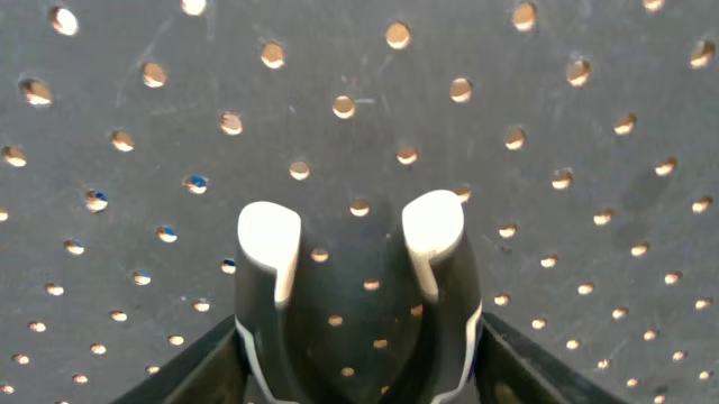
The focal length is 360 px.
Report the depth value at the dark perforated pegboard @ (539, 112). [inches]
About 3.3 inches.
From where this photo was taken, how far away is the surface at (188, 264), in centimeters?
About 10.2 centimeters.
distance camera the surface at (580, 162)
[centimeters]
About 9.1 centimeters.
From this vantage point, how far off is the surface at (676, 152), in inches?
About 3.6 inches.
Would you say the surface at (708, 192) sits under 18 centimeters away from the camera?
Yes.
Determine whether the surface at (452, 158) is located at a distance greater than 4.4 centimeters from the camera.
Yes.
